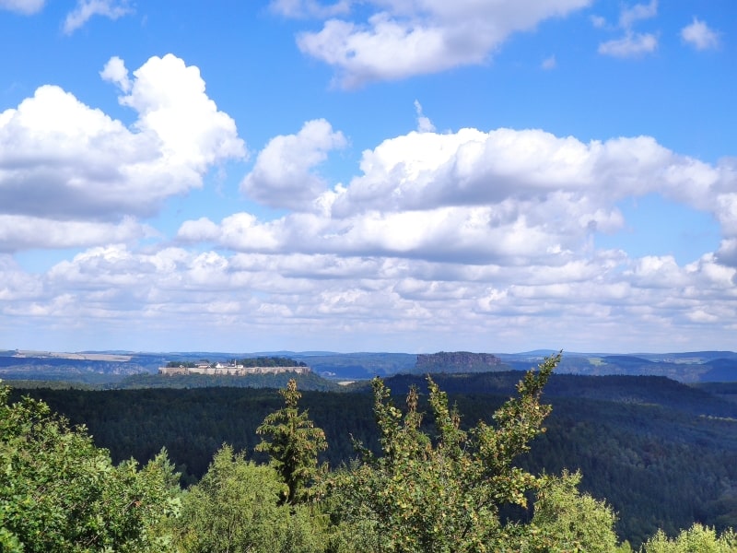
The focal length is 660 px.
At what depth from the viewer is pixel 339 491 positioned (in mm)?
25703

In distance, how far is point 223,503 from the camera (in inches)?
1816

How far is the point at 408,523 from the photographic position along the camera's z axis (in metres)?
19.8

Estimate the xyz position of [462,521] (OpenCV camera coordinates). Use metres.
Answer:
(2.81, 7.27, 19.53)

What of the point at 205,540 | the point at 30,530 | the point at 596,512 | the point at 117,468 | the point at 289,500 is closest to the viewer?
the point at 30,530

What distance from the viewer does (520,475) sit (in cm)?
1995

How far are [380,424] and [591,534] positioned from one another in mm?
61420

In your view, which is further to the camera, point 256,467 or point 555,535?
point 256,467

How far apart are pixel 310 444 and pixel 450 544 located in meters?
47.6

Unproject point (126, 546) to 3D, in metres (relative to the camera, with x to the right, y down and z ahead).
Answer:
(-8.10, 9.02, 22.00)

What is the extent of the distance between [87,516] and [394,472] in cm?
1008

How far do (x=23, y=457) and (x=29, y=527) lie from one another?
5.58m

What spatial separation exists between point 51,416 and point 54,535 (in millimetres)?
13842

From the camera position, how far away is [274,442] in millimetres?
66812

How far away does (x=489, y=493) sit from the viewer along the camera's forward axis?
2012cm

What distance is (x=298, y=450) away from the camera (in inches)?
2537

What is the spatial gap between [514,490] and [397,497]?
11.5 feet

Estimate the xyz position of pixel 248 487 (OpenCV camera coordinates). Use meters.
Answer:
(-9.15, 16.02, 50.00)

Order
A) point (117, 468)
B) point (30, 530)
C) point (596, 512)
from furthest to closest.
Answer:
point (596, 512) → point (117, 468) → point (30, 530)

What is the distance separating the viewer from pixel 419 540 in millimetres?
19438

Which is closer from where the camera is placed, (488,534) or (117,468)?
(488,534)

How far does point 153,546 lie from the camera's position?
23.3m

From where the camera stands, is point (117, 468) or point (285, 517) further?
point (285, 517)
